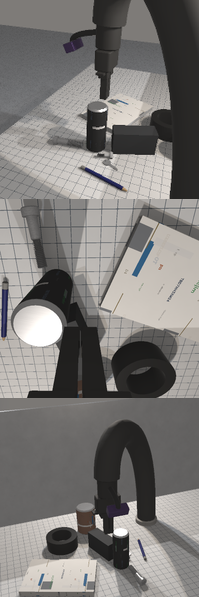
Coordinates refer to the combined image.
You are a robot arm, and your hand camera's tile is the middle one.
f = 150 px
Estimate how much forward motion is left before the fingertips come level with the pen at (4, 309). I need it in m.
0.129 m
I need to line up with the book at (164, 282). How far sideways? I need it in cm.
right: 13.6 cm
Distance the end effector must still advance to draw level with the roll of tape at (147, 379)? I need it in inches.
4.8 in
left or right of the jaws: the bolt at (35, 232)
left
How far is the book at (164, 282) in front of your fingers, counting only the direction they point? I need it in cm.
12.4 cm
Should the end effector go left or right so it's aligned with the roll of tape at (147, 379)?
right
